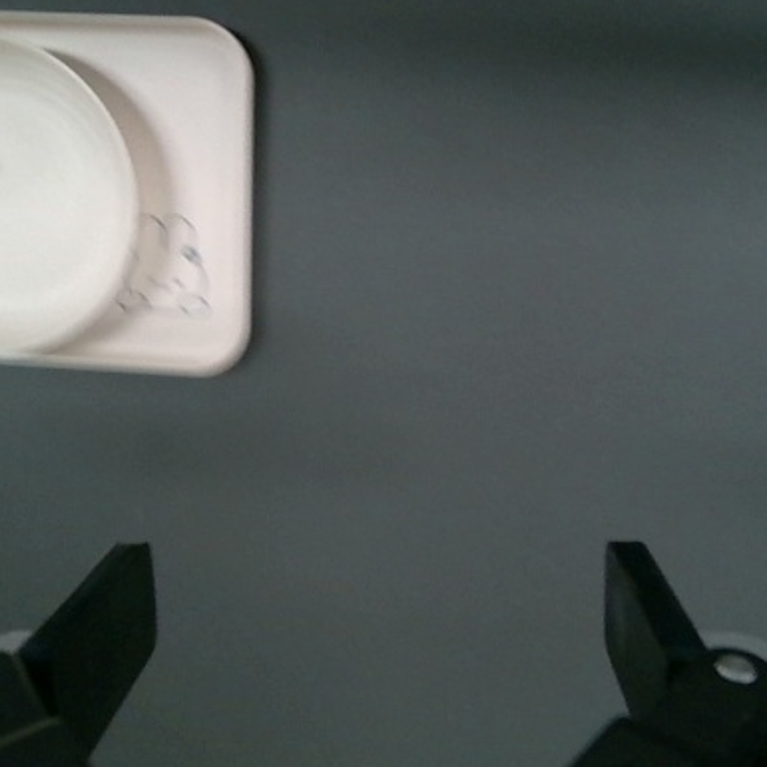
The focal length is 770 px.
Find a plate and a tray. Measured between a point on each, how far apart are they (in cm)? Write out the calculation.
Plate: pixel (4, 259), depth ≈ 50.3 cm
Tray: pixel (168, 76), depth ≈ 47.9 cm
Gap across the image ≈ 16.1 cm
Depth gap = 50.3 − 47.9 = 2.4 cm
Total distance = √(gap across the image² + depth gap²) = √(16.1² + 2.4²) = 16.3 cm
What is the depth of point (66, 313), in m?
0.506
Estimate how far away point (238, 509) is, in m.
0.522
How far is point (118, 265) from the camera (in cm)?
49.8
